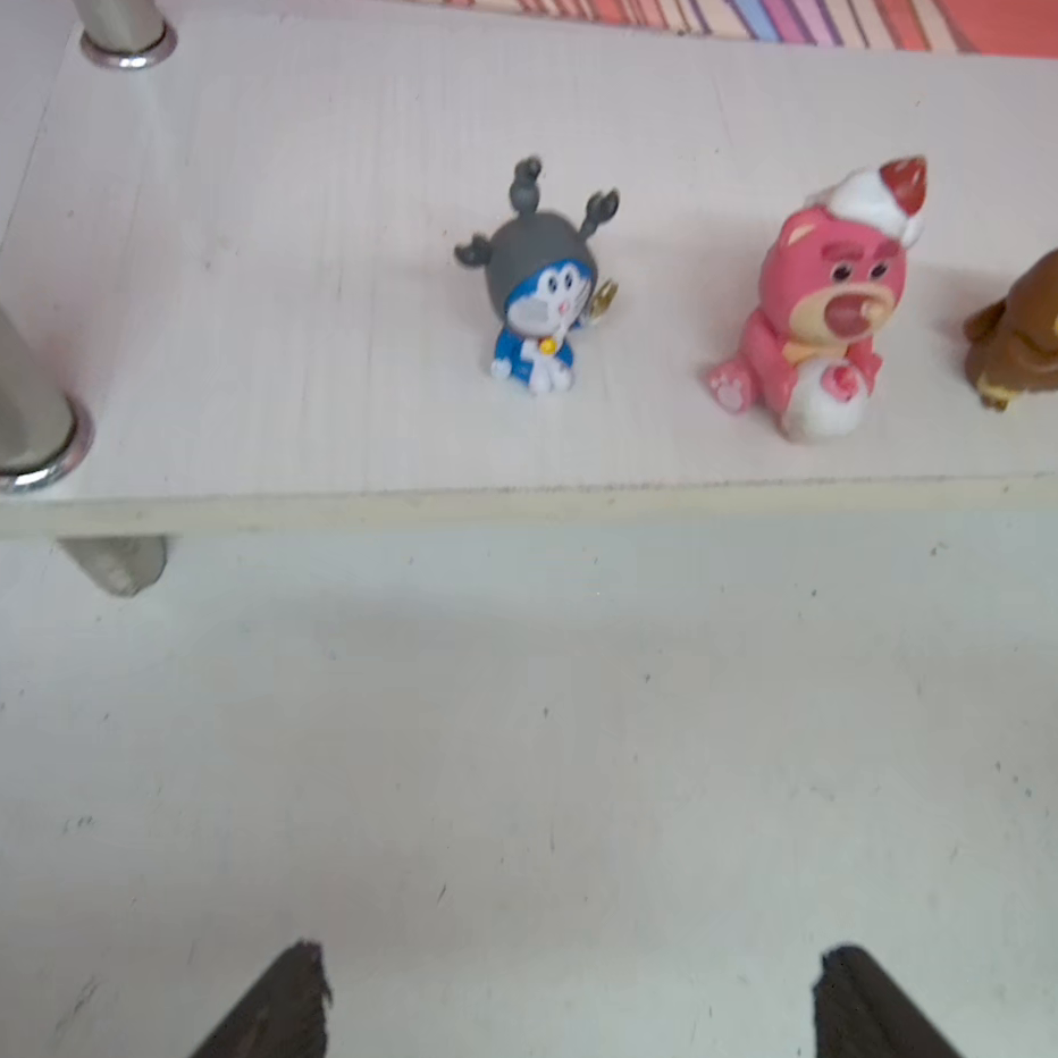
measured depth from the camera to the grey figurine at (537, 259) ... 7 in
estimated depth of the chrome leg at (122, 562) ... 9 in
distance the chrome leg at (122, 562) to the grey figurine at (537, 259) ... 6 in
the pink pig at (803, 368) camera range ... 8 in
